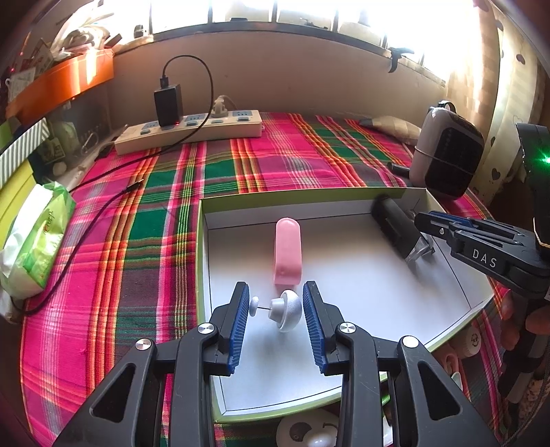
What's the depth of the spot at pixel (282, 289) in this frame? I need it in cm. 15
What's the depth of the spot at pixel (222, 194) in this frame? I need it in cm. 21
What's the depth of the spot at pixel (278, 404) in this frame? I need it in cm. 9
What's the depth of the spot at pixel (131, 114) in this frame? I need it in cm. 36
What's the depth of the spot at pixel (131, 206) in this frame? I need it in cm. 19
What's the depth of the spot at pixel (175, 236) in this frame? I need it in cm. 17
